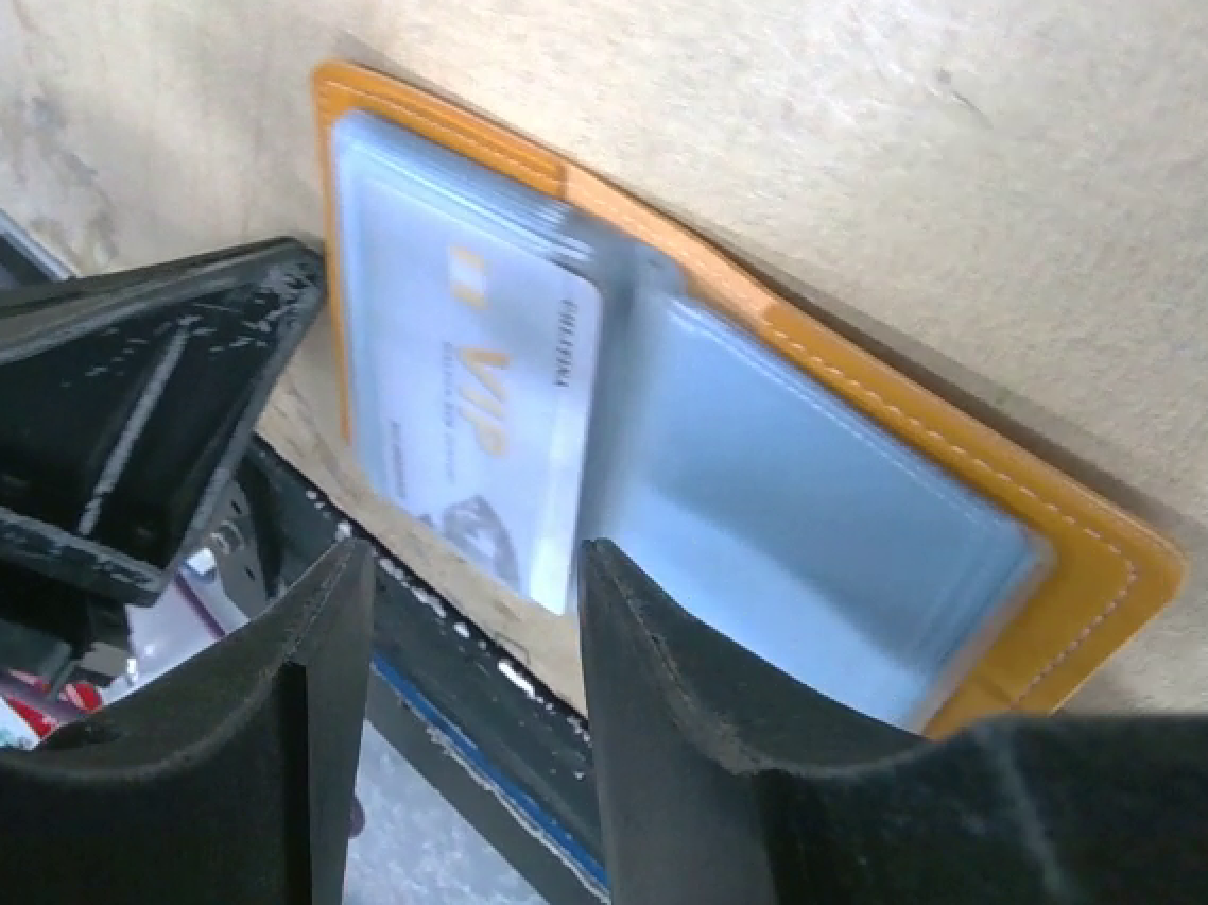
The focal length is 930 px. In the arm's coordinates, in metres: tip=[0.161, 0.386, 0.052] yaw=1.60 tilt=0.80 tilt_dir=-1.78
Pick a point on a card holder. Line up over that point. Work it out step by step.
Card holder: at (1100, 572)
Going straight down, the gripper lands at: (592, 468)
Offset right in the image ≈ 0.074 m
Offset up in the image ≈ 0.029 m, ignoring height (the point only appears below the landing spot because of the viewpoint)
Image right, in the arm's axes = (cos(yaw), sin(yaw)) = (cos(1.60), sin(1.60)) = (-0.029, 1.000)
Image up, in the arm's axes = (-sin(yaw), cos(yaw)) = (-1.000, -0.029)
Move = offset right · image right + offset up · image up = 0.074 · (-0.029, 1.000) + 0.029 · (-1.000, -0.029) = (-0.031, 0.073) m
New position = tip + move = (0.161, 0.386) + (-0.031, 0.073) = (0.130, 0.459) m
Length of the move = √((-0.031)² + 0.073²) = 0.079 m
Lined up before the move (within 0.02 m)? 0.079 ≥ 0.02, so no
